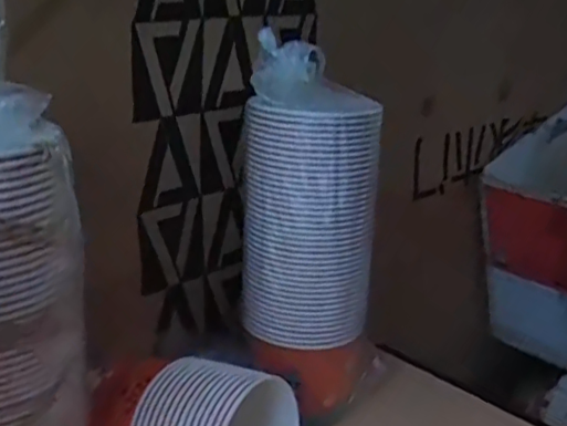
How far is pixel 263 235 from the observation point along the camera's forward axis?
0.831m

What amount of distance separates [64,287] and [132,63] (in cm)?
28.9

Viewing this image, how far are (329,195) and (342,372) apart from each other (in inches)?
9.91

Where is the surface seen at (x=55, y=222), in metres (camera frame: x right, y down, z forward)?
(-0.186, 0.008, 0.539)

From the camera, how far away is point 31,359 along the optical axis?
1.865ft

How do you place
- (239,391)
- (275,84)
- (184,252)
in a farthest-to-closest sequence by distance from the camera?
(184,252) → (275,84) → (239,391)

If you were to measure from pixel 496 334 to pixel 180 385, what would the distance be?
104.6 centimetres

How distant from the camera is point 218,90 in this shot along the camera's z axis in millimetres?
820

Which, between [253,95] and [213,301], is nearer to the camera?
[253,95]

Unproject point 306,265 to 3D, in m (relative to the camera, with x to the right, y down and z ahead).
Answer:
(0.029, 0.066, 0.842)

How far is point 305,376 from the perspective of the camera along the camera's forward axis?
883mm

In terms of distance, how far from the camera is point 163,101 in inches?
30.77

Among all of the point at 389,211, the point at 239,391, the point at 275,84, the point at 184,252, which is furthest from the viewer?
the point at 389,211

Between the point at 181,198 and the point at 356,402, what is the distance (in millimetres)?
361

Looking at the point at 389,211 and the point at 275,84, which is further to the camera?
the point at 389,211

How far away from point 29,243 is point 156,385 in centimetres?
22.4

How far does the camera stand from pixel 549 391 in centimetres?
133.4

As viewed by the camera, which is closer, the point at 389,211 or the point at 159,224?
the point at 159,224

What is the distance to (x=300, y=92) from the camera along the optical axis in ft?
2.474

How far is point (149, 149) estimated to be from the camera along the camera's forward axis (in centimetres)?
77.9

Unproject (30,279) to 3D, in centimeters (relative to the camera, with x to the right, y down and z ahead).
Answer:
(-20.9, 5.5, 54.7)

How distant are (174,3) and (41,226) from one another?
0.326 meters

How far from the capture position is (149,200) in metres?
0.804
